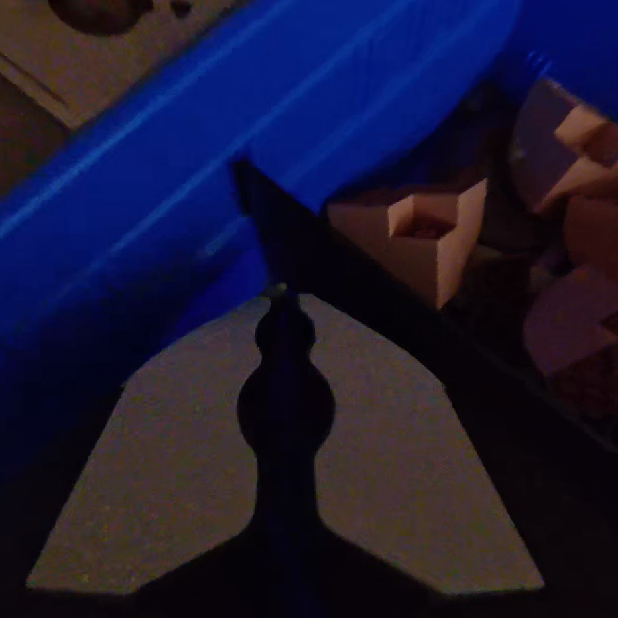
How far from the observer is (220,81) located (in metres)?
0.119

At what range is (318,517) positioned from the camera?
70 mm

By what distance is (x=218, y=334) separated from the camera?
4.25 inches

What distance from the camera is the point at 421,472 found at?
77 mm

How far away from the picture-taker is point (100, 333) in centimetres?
13.9

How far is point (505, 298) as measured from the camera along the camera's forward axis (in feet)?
0.603

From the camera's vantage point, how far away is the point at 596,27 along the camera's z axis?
0.194 meters

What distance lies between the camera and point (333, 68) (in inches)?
5.78
